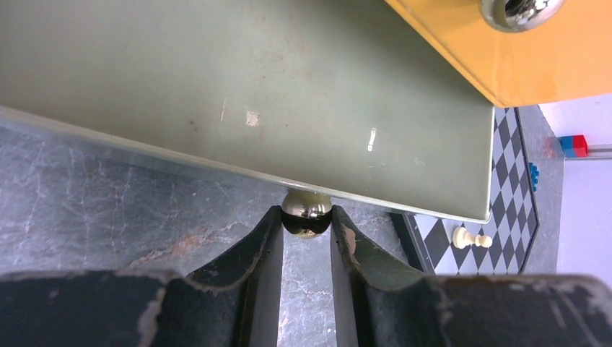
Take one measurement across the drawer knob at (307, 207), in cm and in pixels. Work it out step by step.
Real size ≈ 1.9 cm
Opposite edges: (302, 236), (310, 191)
Size in pixels = √((310 - 302)² + (236 - 191)²) = 46 px
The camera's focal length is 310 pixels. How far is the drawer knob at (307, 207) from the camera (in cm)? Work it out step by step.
Distance from the camera = focal length · real size / size in pixels = 310 · 1.9 / 46 = 12.8 cm
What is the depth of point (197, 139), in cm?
15.6
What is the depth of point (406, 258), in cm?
28.8
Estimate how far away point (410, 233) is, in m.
0.260
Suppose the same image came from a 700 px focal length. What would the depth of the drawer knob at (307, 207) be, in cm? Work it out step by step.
Distance from the camera = focal length · real size / size in pixels = 700 · 1.9 / 46 = 28.9 cm
